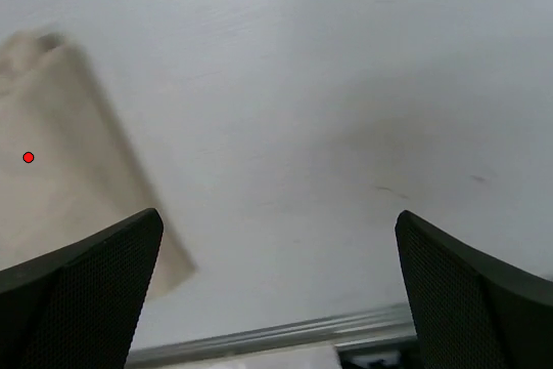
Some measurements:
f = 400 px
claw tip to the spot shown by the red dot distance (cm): 28
